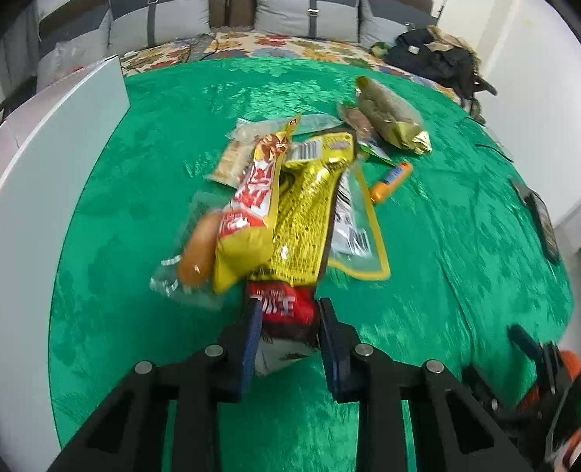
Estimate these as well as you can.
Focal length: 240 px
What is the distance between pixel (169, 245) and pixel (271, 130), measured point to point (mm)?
159

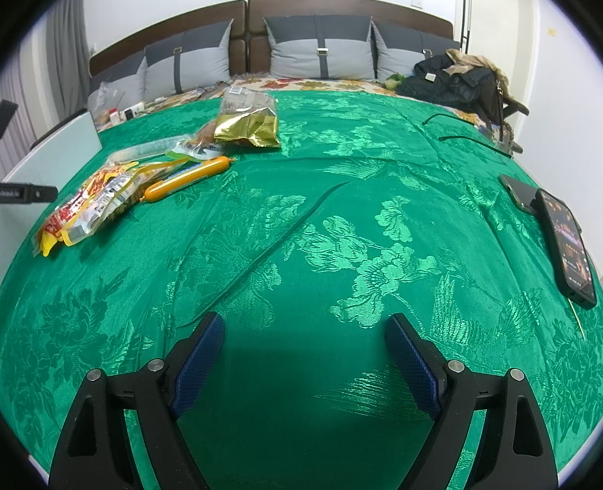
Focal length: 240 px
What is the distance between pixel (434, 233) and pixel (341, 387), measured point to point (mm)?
128

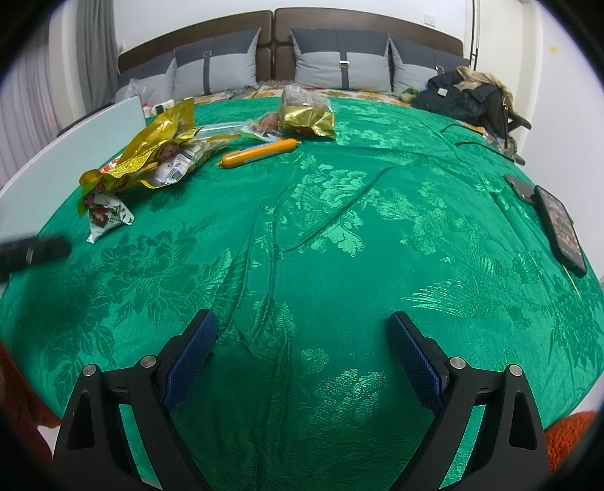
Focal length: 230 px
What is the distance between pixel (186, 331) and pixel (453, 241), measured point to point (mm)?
188

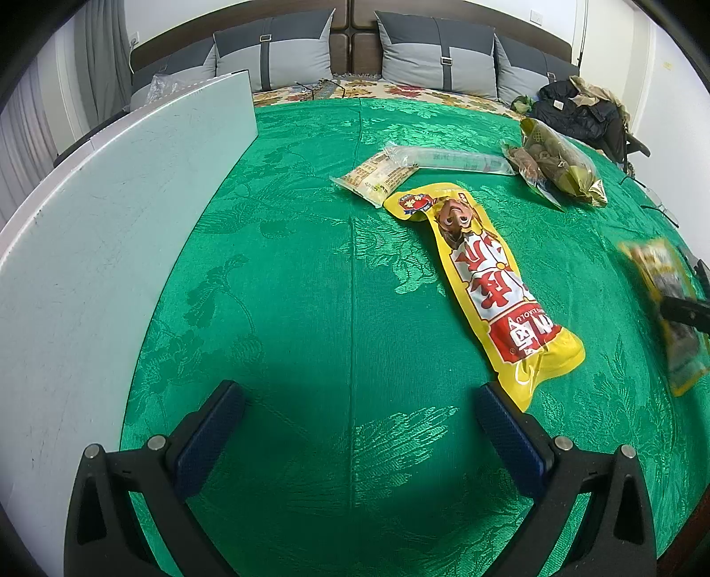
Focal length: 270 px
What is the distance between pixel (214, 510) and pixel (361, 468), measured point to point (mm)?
68

